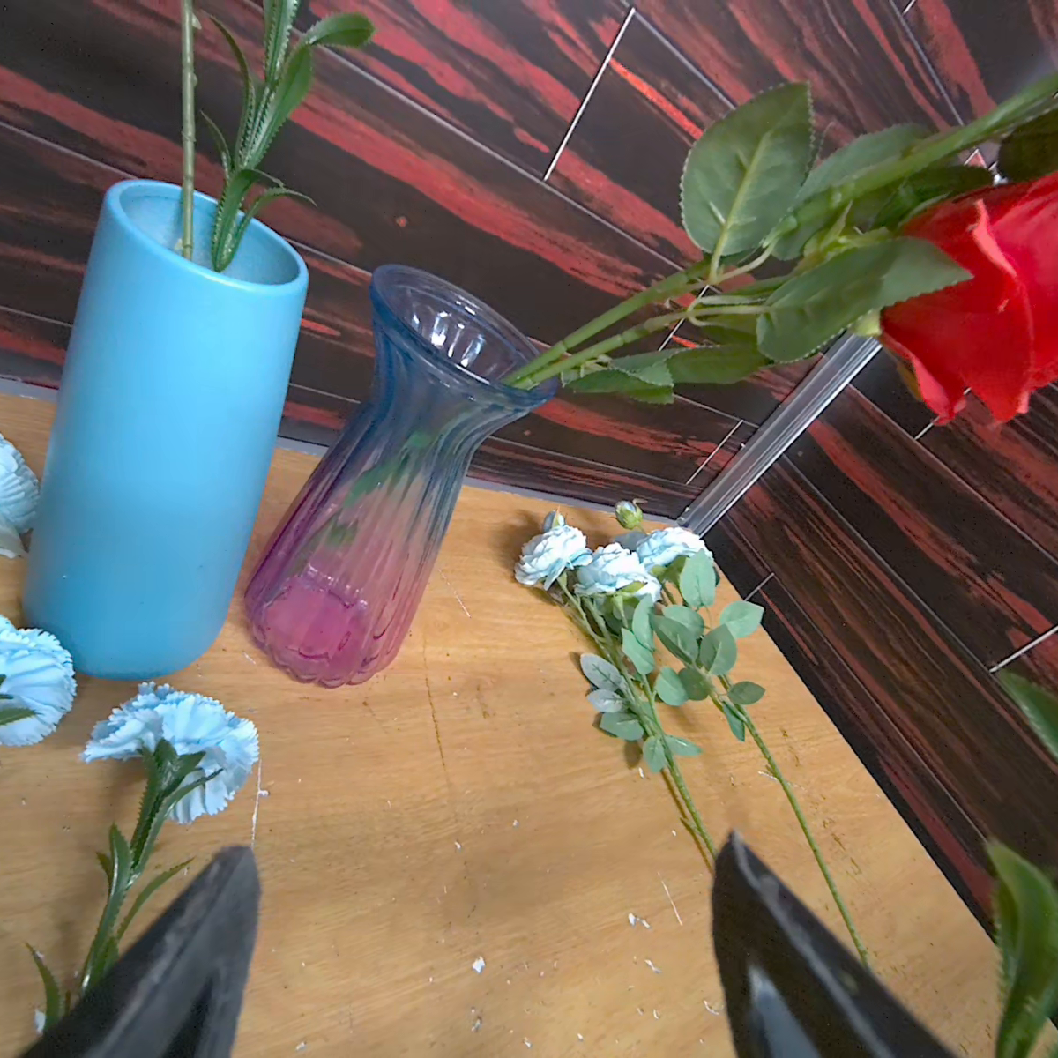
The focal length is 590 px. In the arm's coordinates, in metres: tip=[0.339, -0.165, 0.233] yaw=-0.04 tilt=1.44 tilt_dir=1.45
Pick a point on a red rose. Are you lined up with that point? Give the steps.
Red rose: pixel (1016, 285)
Where the gripper would land if lowered vertically: below the image
Error right in the image: about 0.096 m
Error up in the image: about 0.111 m
Image right, in the arm's axes = (cos(yaw), sin(yaw)) = (cos(-0.04), sin(-0.04)) = (0.999, -0.040)
Image up, in the arm's axes = (-sin(yaw), cos(yaw)) = (0.040, 0.999)
Move = error right * image right + error up * image up = 0.096 * (0.999, -0.040) + 0.111 * (0.040, 0.999) = (0.100, 0.107) m
Goal = tip + move = (0.339, -0.165) + (0.100, 0.107) = (0.439, -0.058) m
Distance to move = sqrt(0.100^2 + 0.107^2) = 0.146 m
Lined up (within 0.02 m)? 0.146 >= 0.02, so no
